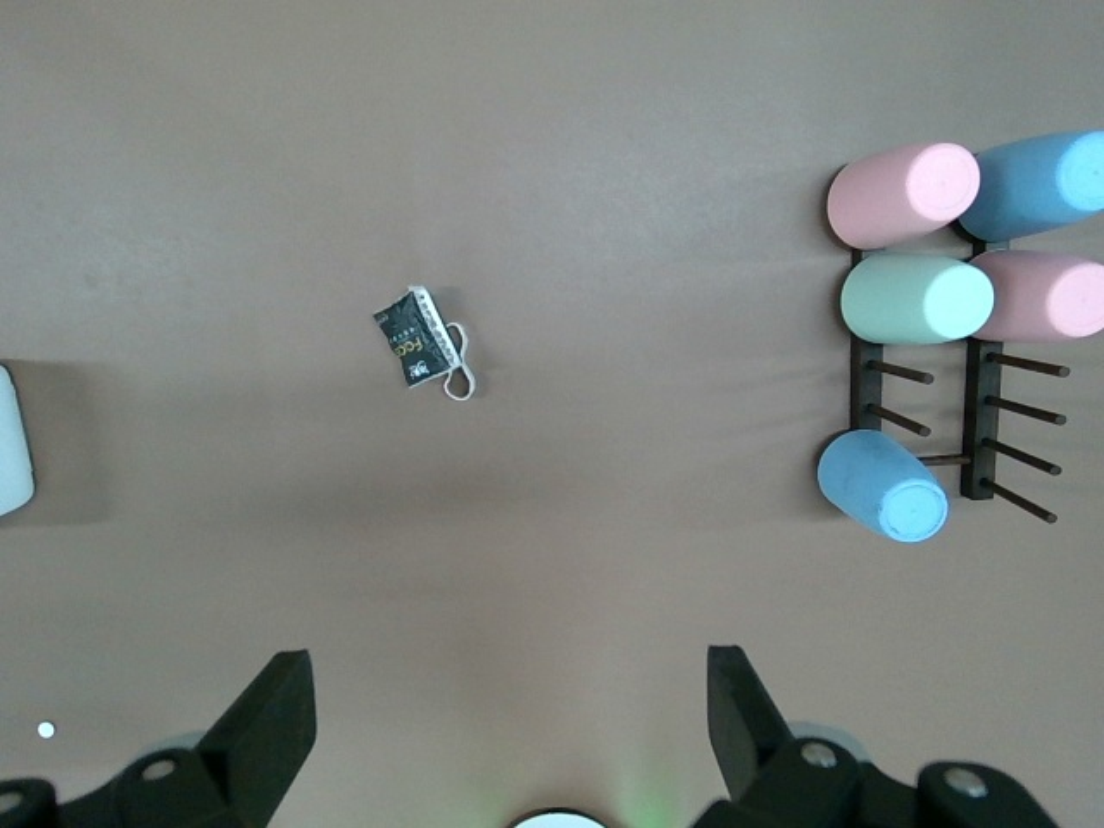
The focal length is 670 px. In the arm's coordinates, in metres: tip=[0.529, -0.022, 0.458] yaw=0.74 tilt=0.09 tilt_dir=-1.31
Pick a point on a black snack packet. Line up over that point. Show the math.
Black snack packet: at (416, 332)
Where the gripper would land: (559, 384)
Offset right in the picture ≈ -0.120 m
Offset up in the picture ≈ 0.053 m
Picture right, in the arm's axes = (cos(yaw), sin(yaw)) = (cos(0.74), sin(0.74)) = (0.738, 0.674)
Picture up, in the arm's axes = (-sin(yaw), cos(yaw)) = (-0.674, 0.738)
Move = offset right × picture right + offset up × picture up = -0.120 × (0.738, 0.674) + 0.053 × (-0.674, 0.738) = (-0.124, -0.042) m
Target = tip + move = (0.529, -0.022) + (-0.124, -0.042) = (0.405, -0.064) m
Length of the move = √((-0.124)² + (-0.042)²) = 0.131 m
Lined up before the move (within 0.02 m)? 0.131 ≥ 0.02, so no
